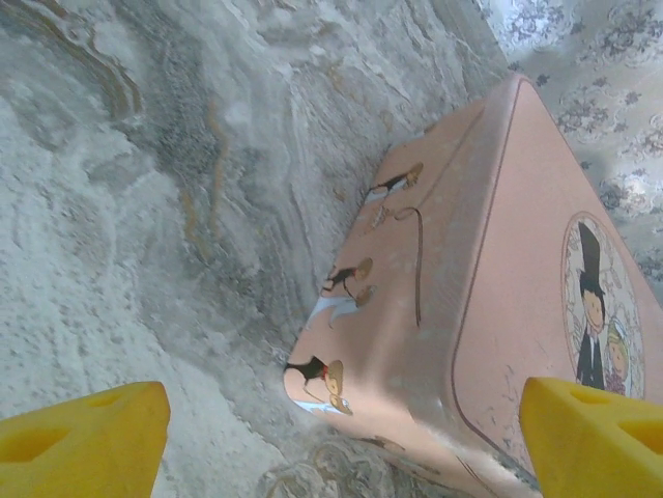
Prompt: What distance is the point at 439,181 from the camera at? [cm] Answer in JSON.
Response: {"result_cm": 19}

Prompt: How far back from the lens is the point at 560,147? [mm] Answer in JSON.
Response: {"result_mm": 220}

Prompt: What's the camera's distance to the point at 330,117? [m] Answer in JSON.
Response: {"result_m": 0.23}

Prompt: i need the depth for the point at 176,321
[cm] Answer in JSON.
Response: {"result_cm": 15}

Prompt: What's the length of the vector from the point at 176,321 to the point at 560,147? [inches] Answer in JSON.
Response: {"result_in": 8}

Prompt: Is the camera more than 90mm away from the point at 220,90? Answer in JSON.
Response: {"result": true}

